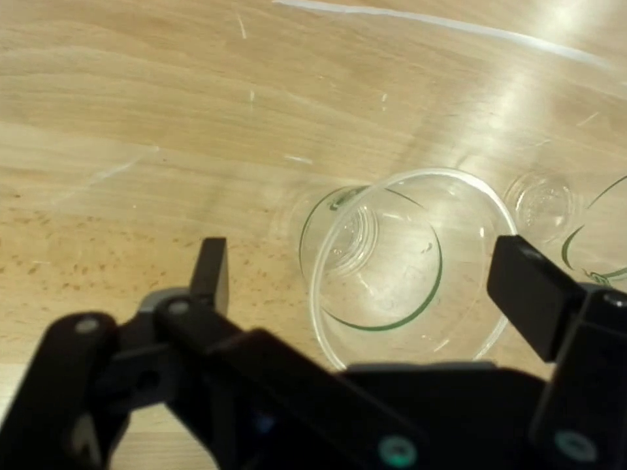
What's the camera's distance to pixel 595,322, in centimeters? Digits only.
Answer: 10.6
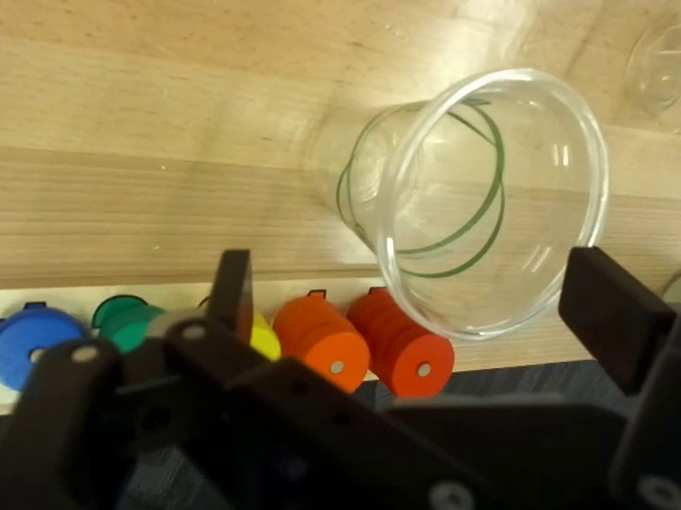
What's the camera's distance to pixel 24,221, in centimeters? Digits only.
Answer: 23.3
